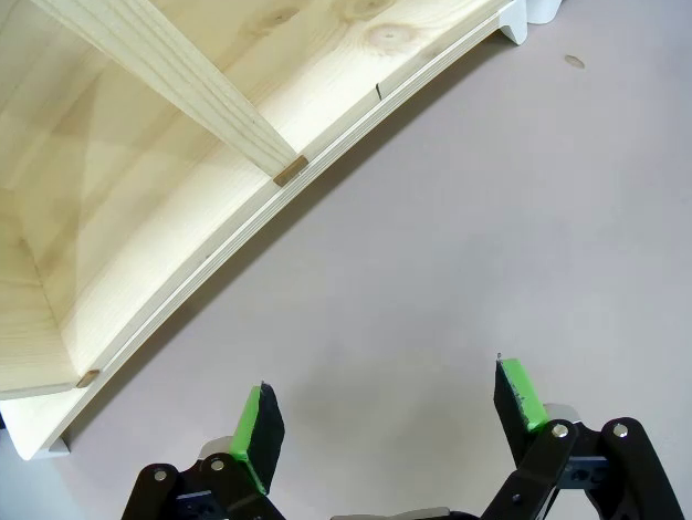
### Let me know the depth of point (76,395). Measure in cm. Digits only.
23.2

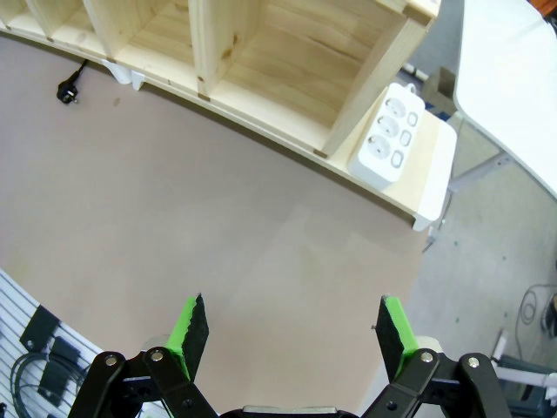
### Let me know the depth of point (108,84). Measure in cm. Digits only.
48.3

